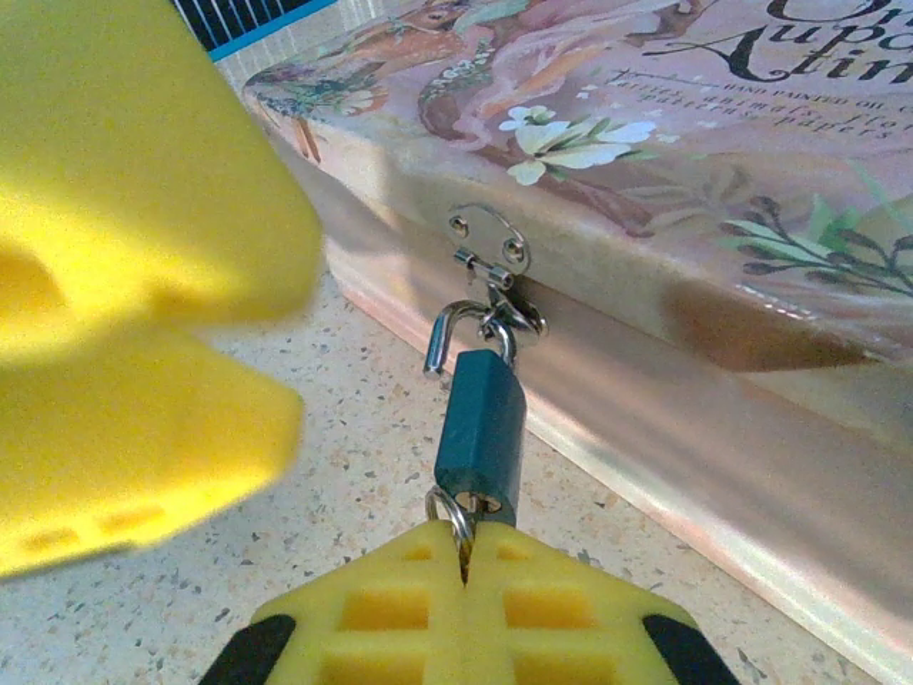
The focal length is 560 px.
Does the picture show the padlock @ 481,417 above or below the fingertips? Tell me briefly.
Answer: The padlock @ 481,417 appears above the fingertips in the picture.
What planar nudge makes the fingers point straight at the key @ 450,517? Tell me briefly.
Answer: The offset is 0.3cm left and 0.7cm up.
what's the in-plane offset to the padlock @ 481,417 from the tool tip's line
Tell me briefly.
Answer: Jog 0.2cm right and 1.9cm up.
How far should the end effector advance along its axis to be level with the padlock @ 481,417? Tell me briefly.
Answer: Looks like 1.4cm.
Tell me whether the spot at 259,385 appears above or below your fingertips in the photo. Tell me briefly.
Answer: In the photo, the spot at 259,385 is above the fingertips.
